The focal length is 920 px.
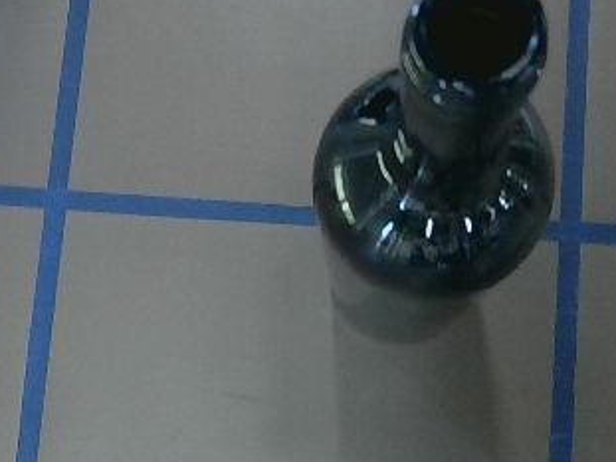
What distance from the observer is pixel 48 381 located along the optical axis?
0.416 m

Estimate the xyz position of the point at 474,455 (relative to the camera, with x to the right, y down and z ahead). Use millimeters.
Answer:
(74, 100, 403)

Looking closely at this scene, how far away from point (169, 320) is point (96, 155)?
8.7 cm

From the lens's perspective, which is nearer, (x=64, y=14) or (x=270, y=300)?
(x=270, y=300)

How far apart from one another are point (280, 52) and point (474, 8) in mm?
275

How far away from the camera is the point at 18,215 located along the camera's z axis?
0.434m

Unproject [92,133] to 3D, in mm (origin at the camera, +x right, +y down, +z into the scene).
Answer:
(-103, -46, 442)

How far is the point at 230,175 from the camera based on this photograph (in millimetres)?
436

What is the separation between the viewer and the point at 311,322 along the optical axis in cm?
41.8

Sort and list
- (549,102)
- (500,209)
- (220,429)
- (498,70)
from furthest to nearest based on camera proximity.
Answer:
(549,102), (220,429), (500,209), (498,70)

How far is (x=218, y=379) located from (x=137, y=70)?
6.05 inches

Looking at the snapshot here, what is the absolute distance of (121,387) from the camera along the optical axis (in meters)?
0.414

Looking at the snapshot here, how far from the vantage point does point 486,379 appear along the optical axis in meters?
0.410

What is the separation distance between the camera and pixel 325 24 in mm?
451

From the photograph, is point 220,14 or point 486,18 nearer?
point 486,18

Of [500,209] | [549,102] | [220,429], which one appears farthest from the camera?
[549,102]

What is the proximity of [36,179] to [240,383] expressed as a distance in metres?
0.138

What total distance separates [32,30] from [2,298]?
13.1 cm

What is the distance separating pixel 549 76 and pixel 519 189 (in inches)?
7.90

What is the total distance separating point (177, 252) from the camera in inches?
16.84

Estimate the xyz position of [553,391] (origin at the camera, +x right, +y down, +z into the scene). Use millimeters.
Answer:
(111, 72, 408)

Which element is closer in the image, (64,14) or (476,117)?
(476,117)

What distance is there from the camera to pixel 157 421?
41.0 centimetres
